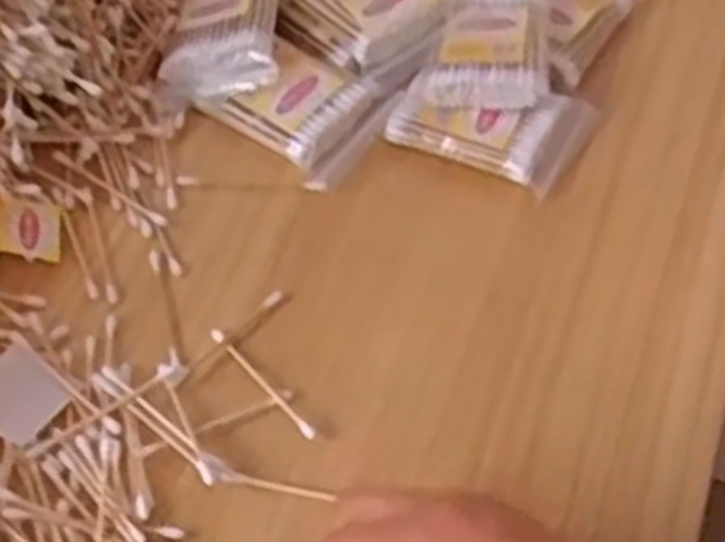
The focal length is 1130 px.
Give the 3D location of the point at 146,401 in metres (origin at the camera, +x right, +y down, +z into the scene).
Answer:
(-0.090, 0.054, 0.467)

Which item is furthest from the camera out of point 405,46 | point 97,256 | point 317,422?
point 405,46

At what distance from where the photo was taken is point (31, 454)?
17.92 inches

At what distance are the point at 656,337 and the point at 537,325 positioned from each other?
0.052m

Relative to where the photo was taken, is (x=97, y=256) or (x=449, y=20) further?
(x=449, y=20)

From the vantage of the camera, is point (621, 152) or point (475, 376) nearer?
point (475, 376)

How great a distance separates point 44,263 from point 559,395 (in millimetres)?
239

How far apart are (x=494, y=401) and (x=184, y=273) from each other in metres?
0.152

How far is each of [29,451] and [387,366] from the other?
15.6 centimetres

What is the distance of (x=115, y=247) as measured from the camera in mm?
527

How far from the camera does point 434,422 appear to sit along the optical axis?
472mm

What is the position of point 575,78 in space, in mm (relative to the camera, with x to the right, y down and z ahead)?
(106, -95, 592)

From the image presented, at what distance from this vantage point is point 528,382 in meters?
0.496

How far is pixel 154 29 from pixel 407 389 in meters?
0.249

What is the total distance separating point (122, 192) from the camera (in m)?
0.545

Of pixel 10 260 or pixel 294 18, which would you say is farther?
pixel 294 18

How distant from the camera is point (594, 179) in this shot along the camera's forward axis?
55.9 centimetres

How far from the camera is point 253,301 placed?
51.0 centimetres

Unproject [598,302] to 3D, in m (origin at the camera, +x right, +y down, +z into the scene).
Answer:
(0.106, 0.015, 0.525)

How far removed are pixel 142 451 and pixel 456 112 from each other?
230mm

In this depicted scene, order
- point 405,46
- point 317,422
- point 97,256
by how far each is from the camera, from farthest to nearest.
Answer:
1. point 405,46
2. point 97,256
3. point 317,422

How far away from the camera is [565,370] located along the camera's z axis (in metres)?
0.500

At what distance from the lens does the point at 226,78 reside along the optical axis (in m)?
0.569
